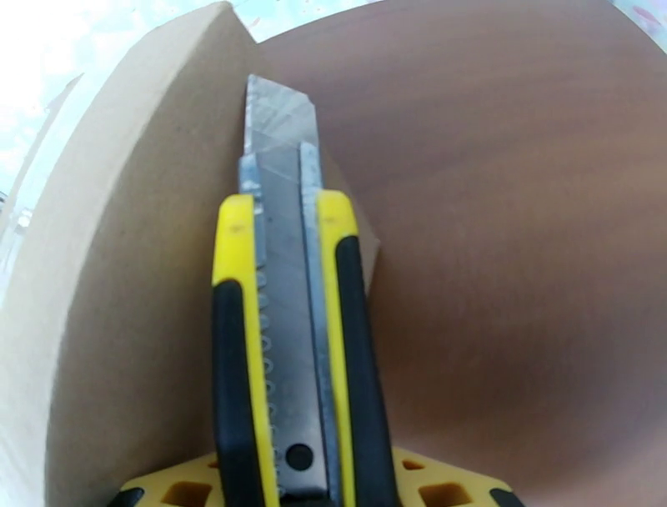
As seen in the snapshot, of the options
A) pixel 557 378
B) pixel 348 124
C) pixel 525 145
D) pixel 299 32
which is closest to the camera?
pixel 557 378

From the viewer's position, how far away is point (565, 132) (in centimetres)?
18.6

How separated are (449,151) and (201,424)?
0.215 meters

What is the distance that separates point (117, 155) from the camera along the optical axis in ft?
0.217

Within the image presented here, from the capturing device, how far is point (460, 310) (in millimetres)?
181

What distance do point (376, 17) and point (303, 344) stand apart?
384 millimetres

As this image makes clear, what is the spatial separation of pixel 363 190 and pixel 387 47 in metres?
0.171

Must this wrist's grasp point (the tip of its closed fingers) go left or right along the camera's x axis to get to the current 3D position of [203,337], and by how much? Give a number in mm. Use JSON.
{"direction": "left", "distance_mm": 34}

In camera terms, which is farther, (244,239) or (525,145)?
(525,145)

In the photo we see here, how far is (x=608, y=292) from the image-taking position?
0.149 m

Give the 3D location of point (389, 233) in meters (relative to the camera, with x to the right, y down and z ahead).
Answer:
(0.041, -0.028, 0.210)

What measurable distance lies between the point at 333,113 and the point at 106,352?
0.253 metres

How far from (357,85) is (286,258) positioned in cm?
25.3

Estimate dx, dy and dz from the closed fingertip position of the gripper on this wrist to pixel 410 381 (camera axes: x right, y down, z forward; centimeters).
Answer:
(4.5, 0.6, 8.8)

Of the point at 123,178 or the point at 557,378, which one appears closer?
the point at 123,178

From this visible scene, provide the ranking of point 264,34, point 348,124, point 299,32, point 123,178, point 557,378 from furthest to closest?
point 264,34
point 299,32
point 348,124
point 557,378
point 123,178

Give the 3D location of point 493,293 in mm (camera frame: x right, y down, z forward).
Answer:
(94, 8, 177)

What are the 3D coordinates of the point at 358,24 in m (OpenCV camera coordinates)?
(0.040, -0.276, 0.301)

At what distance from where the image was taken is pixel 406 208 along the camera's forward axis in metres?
0.212

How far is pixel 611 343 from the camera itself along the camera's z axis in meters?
0.140

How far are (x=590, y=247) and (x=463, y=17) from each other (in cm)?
27.1

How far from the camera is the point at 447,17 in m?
0.265

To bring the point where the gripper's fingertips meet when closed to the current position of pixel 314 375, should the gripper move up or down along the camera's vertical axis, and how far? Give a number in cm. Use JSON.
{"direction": "up", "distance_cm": 3.0}

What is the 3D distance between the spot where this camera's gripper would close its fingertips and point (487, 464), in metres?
0.112

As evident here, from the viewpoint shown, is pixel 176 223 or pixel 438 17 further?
pixel 438 17

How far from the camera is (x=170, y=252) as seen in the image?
78mm

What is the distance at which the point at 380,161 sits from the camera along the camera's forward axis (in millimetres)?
230
